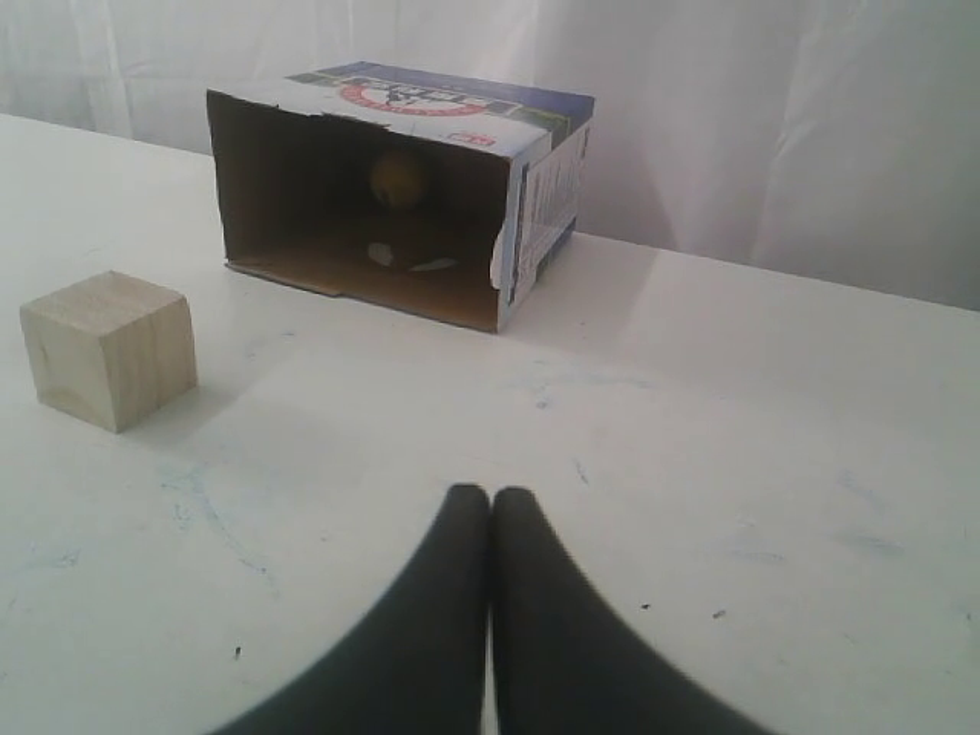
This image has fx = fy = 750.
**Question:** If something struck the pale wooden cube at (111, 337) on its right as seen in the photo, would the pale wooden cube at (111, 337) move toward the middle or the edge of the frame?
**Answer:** the edge

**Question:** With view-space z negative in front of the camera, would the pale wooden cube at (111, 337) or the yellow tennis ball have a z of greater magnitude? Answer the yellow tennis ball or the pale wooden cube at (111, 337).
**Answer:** the yellow tennis ball

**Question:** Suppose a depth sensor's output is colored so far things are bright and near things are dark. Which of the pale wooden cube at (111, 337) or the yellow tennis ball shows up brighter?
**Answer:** the yellow tennis ball

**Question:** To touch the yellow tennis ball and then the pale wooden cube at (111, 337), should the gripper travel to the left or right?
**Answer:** left

